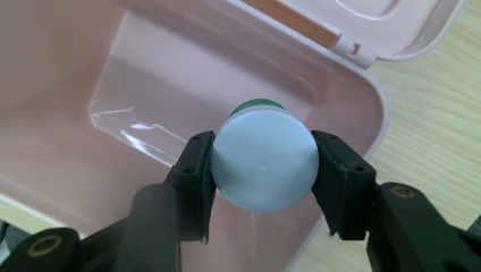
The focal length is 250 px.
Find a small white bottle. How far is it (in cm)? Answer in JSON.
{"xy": [264, 152], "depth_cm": 8.8}
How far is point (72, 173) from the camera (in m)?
0.185
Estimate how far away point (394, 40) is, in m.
0.132
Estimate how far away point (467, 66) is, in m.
0.232
